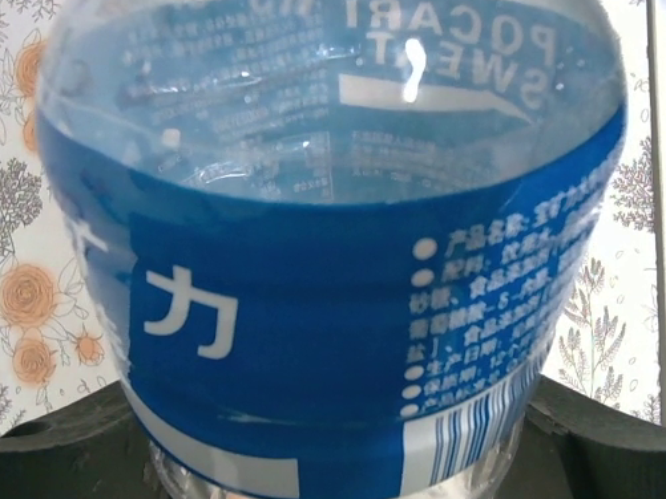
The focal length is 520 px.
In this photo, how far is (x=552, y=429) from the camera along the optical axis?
7.6 cm

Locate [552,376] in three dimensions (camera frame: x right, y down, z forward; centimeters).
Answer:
(12.3, 7.1, 28.7)

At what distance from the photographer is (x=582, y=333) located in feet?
0.940

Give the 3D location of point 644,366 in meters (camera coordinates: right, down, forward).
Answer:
(0.172, 0.065, 0.282)

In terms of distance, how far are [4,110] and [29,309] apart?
0.433 ft

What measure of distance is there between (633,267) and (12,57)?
407 millimetres

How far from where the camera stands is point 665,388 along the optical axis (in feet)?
0.921

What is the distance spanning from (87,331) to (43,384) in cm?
4.4

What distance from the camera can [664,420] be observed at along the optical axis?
0.279 meters

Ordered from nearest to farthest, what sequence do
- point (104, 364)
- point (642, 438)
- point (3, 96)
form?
point (642, 438)
point (104, 364)
point (3, 96)

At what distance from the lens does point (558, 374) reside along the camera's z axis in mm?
287

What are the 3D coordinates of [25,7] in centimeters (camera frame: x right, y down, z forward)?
(-20.2, -16.0, 34.8)

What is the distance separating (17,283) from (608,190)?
1.192 feet

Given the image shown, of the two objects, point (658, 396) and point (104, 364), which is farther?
point (104, 364)

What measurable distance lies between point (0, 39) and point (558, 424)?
0.406 metres

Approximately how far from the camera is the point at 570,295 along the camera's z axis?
0.290 m

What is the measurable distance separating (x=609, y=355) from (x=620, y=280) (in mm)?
42

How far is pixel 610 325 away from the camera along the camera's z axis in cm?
28.6

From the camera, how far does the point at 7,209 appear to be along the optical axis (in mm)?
337

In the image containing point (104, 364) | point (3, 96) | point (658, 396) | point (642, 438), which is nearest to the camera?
point (642, 438)

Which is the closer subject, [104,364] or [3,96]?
[104,364]

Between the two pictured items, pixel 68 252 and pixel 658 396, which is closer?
pixel 658 396

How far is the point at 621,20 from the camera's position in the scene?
0.984 ft
